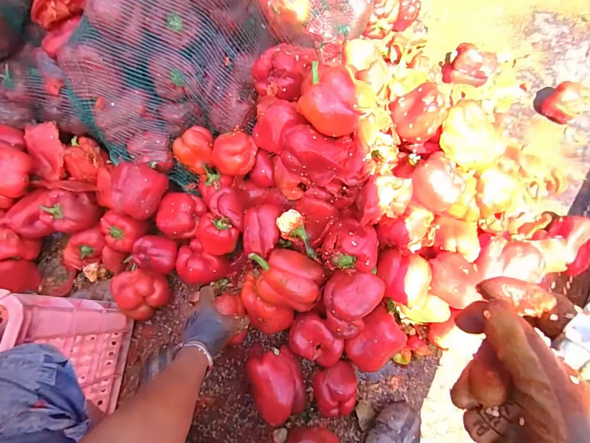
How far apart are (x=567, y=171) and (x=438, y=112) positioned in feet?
1.723

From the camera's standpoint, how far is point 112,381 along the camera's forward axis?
59.4 cm

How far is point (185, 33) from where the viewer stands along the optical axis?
22.48 inches

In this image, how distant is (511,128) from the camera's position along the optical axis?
78.2 centimetres

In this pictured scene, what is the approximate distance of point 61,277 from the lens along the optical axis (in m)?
0.692

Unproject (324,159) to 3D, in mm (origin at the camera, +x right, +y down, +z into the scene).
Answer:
(44, -92, 468)

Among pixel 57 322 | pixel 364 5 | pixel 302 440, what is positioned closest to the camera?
pixel 57 322

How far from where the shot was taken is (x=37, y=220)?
0.634m

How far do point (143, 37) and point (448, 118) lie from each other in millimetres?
546

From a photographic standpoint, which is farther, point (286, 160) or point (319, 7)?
point (319, 7)

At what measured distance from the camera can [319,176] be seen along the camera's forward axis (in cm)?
50.9

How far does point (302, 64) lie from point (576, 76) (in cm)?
79.5

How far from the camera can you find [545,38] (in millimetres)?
875

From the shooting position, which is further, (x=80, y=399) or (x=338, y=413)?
(x=338, y=413)

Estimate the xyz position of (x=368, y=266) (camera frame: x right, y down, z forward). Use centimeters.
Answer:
(11.4, 6.9, 48.8)

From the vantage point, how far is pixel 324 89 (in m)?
0.454

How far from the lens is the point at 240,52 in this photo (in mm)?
588

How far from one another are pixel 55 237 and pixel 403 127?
738mm

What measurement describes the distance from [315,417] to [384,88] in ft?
2.101

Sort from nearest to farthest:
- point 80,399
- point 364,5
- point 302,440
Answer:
point 80,399 < point 302,440 < point 364,5

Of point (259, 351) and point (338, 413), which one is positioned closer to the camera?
point (338, 413)

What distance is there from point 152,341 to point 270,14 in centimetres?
71.4

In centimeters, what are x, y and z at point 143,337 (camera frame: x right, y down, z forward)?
(-31.0, 23.7, 64.6)
